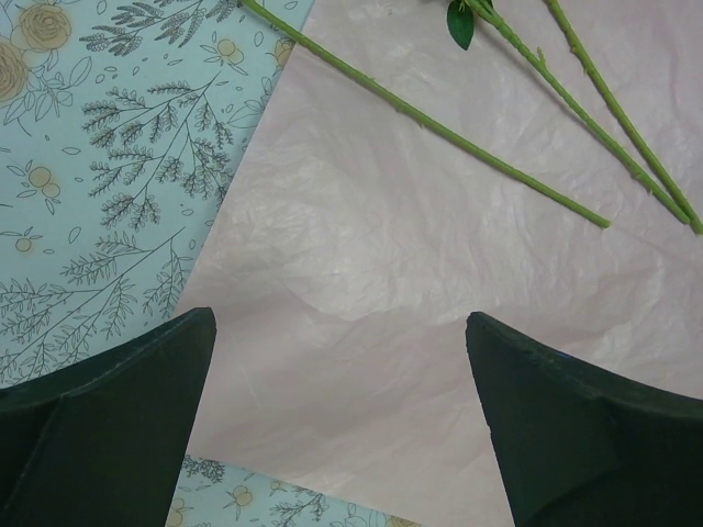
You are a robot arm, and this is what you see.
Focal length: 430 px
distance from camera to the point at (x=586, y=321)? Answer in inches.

13.0 in.

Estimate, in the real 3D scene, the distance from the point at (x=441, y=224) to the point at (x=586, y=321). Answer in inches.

Around 5.6 in.

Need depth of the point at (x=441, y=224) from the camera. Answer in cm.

The camera is 30.4 cm from the point at (x=441, y=224).

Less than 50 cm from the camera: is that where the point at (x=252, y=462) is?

yes

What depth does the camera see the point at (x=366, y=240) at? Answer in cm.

The camera is 29.5 cm from the point at (x=366, y=240).

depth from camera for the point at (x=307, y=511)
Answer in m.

It's about 0.304 m away.

